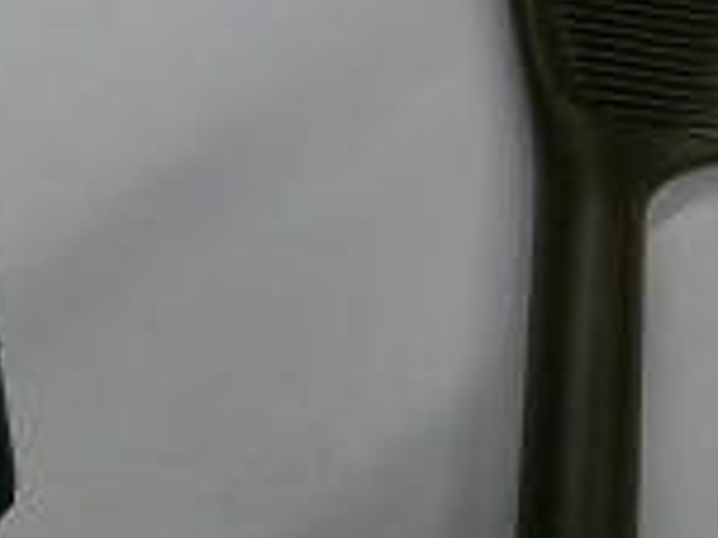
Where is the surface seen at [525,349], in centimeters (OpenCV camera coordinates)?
(2.9, 1.4, 17.6)

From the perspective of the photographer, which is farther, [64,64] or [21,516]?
[64,64]

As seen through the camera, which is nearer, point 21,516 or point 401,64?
point 21,516

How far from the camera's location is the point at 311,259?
0.595ft

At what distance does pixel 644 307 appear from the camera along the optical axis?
0.557ft

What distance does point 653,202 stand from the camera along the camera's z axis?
182 millimetres

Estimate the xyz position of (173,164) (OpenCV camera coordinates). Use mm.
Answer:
(-32, -18, 187)

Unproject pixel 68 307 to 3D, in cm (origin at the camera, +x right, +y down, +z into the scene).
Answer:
(-4.9, 0.7, 18.0)

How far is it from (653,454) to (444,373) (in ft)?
0.124

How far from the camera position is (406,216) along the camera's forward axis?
0.600 ft

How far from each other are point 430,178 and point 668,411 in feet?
0.191

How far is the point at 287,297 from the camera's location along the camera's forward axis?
0.179 meters

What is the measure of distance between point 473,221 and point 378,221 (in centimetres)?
1.7

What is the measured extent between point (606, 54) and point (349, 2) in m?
0.049

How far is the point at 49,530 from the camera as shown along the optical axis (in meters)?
0.170

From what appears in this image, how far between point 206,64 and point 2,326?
0.191ft

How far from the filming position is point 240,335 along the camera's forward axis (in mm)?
178

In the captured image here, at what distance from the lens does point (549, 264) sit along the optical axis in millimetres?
168

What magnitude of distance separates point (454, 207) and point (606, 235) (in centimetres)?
2.9

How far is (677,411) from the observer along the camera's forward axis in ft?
0.566
